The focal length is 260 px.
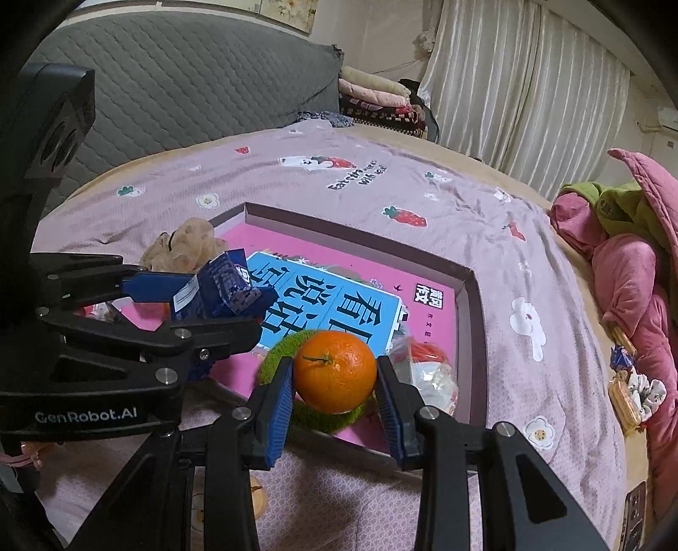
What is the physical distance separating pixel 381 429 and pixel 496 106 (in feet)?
9.093

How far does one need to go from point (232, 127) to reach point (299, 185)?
0.670 m

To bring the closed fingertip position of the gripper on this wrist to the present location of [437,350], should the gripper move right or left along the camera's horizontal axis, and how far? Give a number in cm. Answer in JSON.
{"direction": "right", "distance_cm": 5.8}

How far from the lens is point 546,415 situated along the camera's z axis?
167 mm

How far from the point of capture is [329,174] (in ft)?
1.626

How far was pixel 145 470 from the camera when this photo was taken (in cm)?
4.7

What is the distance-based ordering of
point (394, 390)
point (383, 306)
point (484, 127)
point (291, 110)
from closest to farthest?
point (394, 390) < point (383, 306) < point (291, 110) < point (484, 127)

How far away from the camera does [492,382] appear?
0.186 metres

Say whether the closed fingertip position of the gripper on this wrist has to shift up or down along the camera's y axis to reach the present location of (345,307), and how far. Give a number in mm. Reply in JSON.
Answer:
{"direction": "up", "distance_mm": 27}

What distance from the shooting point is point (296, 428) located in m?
0.121

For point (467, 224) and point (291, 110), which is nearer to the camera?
point (467, 224)

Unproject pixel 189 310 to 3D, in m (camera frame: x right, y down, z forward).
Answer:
(-0.080, 0.007, 0.125)

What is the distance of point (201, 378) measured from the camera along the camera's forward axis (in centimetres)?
12.0

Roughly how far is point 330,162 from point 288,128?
1.298ft

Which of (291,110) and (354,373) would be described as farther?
(291,110)

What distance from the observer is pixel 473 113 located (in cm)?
176.9

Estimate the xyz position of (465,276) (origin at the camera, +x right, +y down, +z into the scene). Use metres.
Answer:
(0.146, -0.023, 0.271)

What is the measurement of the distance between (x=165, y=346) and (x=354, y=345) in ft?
0.243

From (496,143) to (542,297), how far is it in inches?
96.31

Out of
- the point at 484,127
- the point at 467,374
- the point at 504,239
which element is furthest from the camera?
the point at 484,127

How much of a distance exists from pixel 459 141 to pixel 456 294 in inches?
101.82

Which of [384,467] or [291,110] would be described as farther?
[291,110]

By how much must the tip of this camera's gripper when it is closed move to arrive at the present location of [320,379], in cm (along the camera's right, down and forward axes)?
(-0.7, -0.4, -3.0)

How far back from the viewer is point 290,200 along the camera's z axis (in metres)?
0.394

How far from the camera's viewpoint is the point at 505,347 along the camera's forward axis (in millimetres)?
219

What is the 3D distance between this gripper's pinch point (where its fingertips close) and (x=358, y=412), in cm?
3.4

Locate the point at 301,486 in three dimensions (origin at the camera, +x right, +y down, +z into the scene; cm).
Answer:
(-2.1, 11.0, 12.1)
